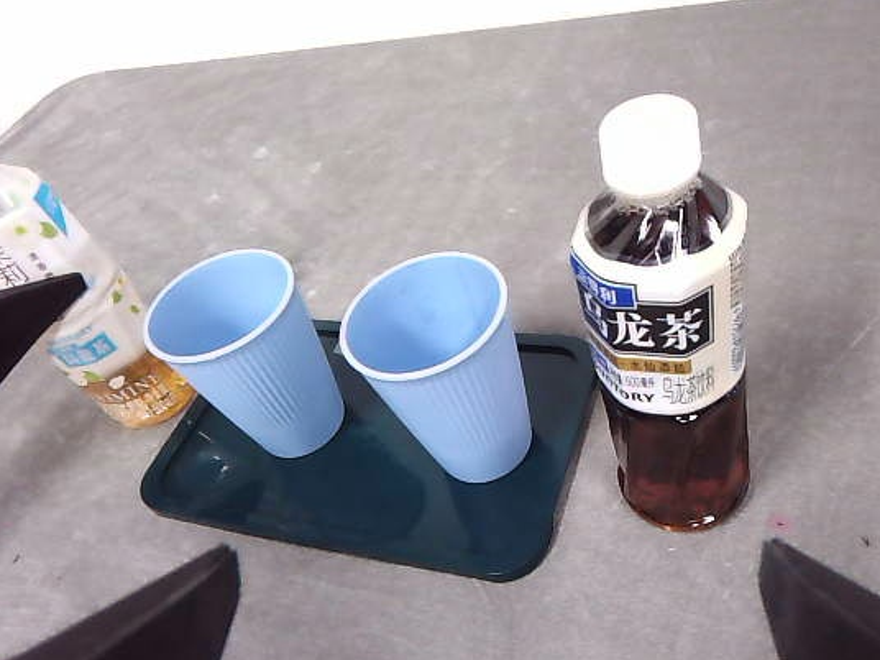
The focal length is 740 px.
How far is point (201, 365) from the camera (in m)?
0.373
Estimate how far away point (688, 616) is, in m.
0.338
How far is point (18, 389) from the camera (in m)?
0.567
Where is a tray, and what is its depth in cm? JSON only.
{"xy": [366, 496], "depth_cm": 42.2}
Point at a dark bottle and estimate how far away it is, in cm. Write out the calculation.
Position in the image: (655, 255)
Edges: (583, 312), (743, 311)
Size in the image = √((743 − 583)² + (312 − 311)²) = 160 px
Real size ≈ 5.6 cm
Depth = focal length × real size / size in the image = 740 × 5.6 / 160 = 25.9 cm
